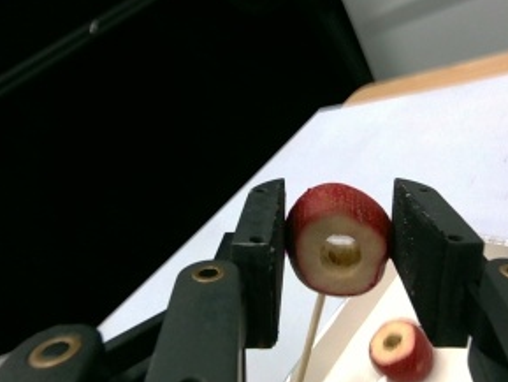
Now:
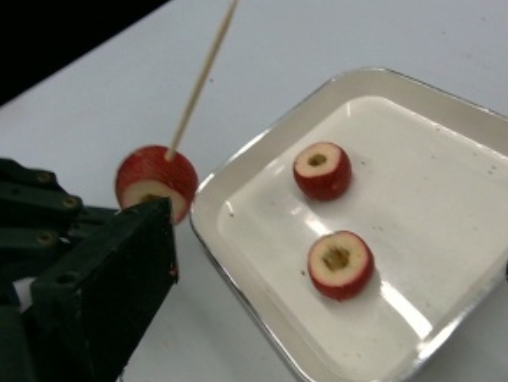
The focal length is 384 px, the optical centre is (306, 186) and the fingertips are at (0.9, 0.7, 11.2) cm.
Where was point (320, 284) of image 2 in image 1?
out of view
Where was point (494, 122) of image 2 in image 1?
out of view
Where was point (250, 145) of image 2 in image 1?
[327, 327]
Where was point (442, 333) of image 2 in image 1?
out of view
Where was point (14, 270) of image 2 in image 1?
out of view
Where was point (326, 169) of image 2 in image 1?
[403, 353]
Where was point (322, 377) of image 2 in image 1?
out of view
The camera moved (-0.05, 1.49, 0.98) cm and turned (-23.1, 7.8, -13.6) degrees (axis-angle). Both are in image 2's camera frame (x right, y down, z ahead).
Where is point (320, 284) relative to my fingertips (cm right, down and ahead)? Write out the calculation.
Match in image 1: out of view, so can't triangulate
Depth by eye ≈ 16.1 cm
Right of the camera = (x − centre x) × depth ÷ focal length = (320 − 306) × 16.1 ÷ 384 = 0.6 cm
Down from the camera = (y − centre y) × depth ÷ focal length = (284 − 186) × 16.1 ÷ 384 = 4.1 cm
Offset = (right, down, depth) − fingertips = (0.6, 4.1, 16.1) − (0.9, 0.7, 11.2) = (-0.3, 3.4, 4.9) cm
Is that point where the fingertips would close? no
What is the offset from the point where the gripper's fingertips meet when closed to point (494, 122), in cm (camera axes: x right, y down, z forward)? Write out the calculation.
Match in image 1: out of view, so can't triangulate
Depth by eye ≈ 18.9 cm
Right of the camera = (x − centre x) × depth ÷ focal length = (494 − 306) × 18.9 ÷ 384 = 9.3 cm
Down from the camera = (y − centre y) × depth ÷ focal length = (122 − 186) × 18.9 ÷ 384 = -3.1 cm
Offset = (right, down, depth) − fingertips = (9.3, -3.1, 18.9) − (0.9, 0.7, 11.2) = (8.4, -3.8, 7.7) cm
Is that point where the fingertips would close? no
